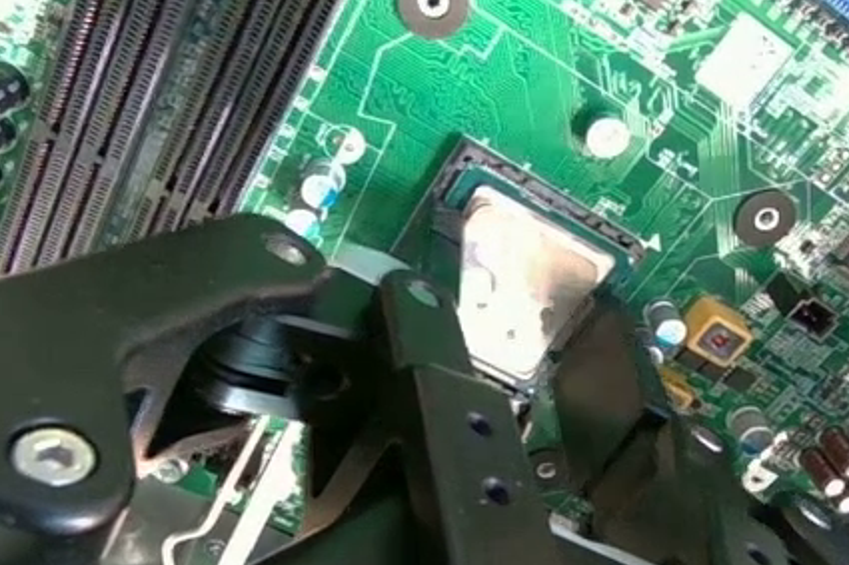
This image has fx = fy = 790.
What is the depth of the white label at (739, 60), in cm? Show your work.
True span ≈ 1.1 cm
Endpoints: (720, 46), (768, 82)
Span in the image = √((768 - 720)² + (82 - 46)²) = 60 px
Depth = focal length × true span / span in the image = 790 × 1.1 / 60 = 14.5 cm
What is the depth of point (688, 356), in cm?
16.8
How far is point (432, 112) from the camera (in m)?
0.14
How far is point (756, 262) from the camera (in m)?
0.16
